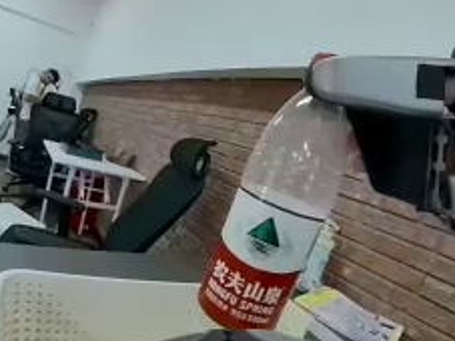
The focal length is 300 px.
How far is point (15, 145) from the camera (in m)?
2.537
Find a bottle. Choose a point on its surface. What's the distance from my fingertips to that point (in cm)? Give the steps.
Where the fingertips would meet: at (241, 322), depth ≈ 11.0 cm
Bottle: at (291, 181), depth ≈ 17.8 cm
Ahead = object depth - fingertip depth = 17.8 - 11.0 = 6.8 cm
Right of the fingertips ≈ 3.4 cm
Down from the fingertips ≈ -5.4 cm
Distance = √(ahead² + right² + down²) = √(6.8² + 3.4² + (-5.4)²) = 9.3 cm
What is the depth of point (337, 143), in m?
0.179
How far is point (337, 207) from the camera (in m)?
0.944
